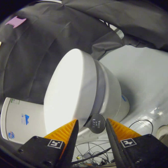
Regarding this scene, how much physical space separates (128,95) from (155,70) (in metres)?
0.31

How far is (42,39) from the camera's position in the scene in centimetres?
63.7

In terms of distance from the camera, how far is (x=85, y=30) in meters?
0.67

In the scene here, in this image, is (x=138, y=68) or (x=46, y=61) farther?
(x=46, y=61)

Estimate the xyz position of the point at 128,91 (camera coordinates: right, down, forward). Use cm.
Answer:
(33.5, 6.0, 54.8)

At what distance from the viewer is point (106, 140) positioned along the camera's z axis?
0.50 m

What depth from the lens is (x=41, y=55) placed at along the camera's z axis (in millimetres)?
758

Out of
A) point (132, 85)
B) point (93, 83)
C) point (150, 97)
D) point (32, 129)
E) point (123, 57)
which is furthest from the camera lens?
point (123, 57)

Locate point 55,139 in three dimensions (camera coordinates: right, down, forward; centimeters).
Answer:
(-3.8, 7.7, 7.3)

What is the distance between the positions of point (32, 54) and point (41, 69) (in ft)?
0.83

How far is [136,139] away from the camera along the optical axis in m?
0.05

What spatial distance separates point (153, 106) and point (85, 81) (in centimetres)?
50.0

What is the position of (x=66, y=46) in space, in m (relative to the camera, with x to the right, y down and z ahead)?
(-0.202, -0.472, 0.805)

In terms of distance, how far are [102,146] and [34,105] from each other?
67.8cm

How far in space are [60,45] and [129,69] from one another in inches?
29.53

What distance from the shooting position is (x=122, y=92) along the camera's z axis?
1.920 ft

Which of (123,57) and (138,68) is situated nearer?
(138,68)

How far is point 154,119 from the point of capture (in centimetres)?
30.8

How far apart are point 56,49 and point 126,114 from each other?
0.96 m

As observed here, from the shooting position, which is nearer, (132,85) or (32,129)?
(32,129)

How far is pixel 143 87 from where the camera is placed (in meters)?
0.46

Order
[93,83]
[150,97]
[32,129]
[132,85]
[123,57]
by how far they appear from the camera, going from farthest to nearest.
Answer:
[123,57] > [132,85] > [150,97] > [32,129] > [93,83]

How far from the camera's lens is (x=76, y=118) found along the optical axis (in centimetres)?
14.7
